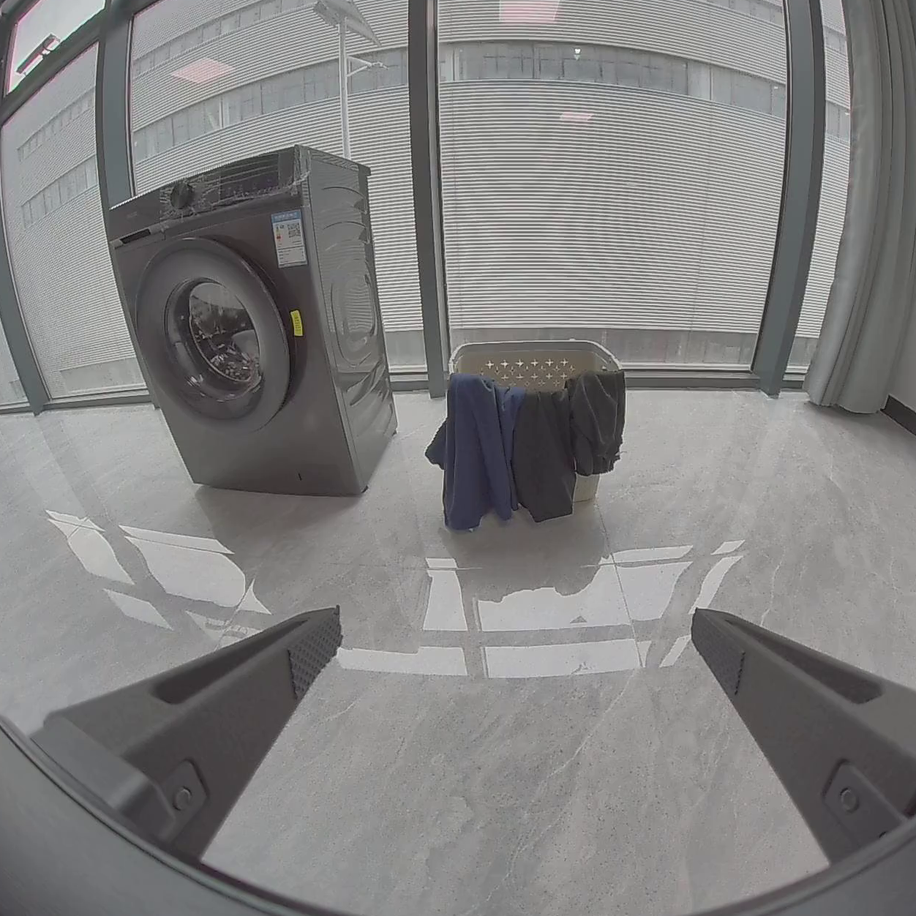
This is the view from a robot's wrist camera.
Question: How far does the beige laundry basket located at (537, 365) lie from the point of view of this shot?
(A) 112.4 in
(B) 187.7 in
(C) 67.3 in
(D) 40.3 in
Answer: (D)

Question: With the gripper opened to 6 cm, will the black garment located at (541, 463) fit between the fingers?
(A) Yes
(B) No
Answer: (B)

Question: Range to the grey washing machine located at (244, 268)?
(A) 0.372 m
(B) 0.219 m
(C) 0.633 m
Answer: (C)

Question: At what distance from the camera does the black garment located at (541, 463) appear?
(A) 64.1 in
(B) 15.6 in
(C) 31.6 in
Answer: (C)

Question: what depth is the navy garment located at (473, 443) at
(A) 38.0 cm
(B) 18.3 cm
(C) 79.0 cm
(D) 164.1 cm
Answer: (C)

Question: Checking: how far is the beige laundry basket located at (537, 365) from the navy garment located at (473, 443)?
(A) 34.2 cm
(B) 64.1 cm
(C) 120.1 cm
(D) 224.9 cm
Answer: (A)

